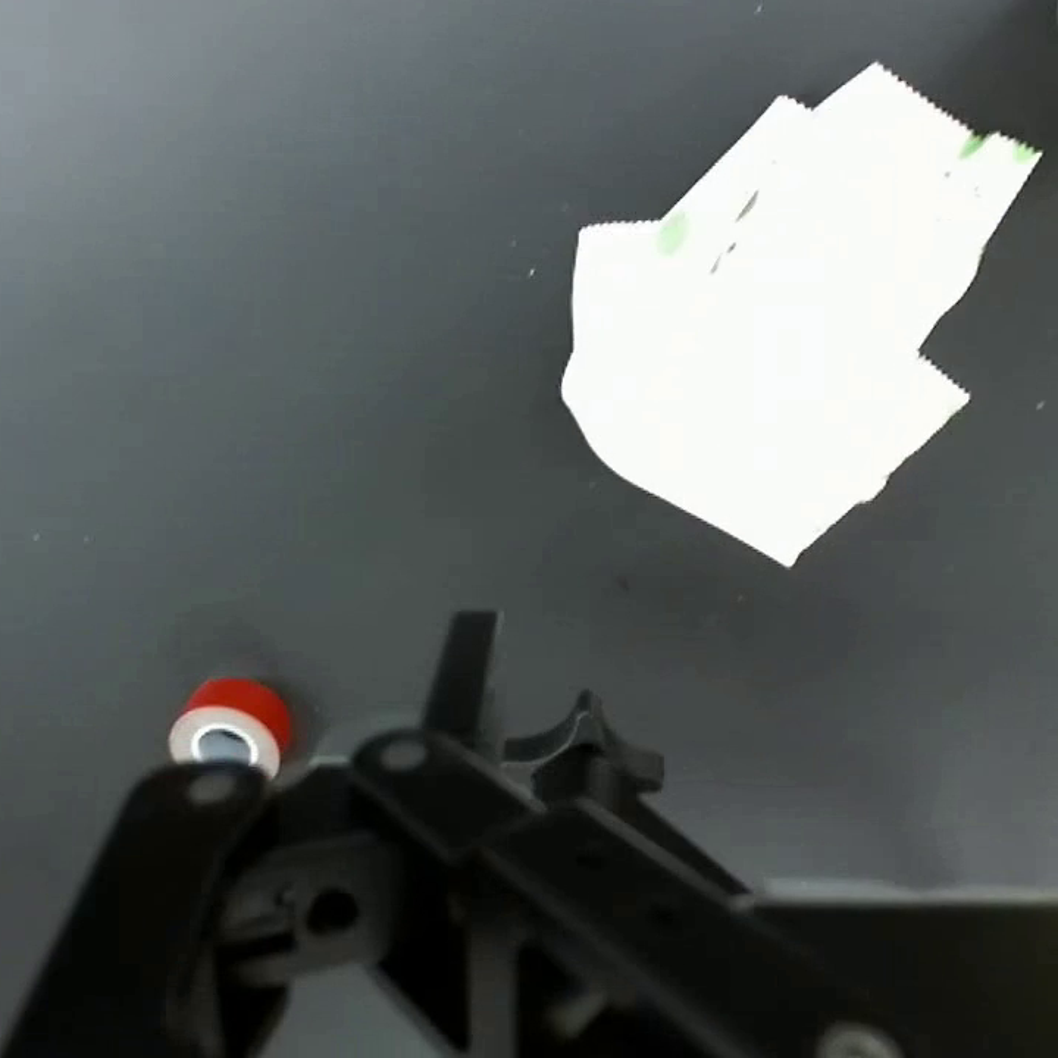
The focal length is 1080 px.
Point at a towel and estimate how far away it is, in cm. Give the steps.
Location: (781, 325)
Endpoints: (670, 503), (901, 83)
Size in the image = √((901 - 670)² + (503 - 83)²) = 479 px
True size ≈ 18.6 cm
Depth = focal length · true size / size in the image = 1080 · 18.6 / 479 = 41.9 cm
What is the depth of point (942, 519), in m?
0.47
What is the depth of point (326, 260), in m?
0.43
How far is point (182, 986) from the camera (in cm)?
8.2
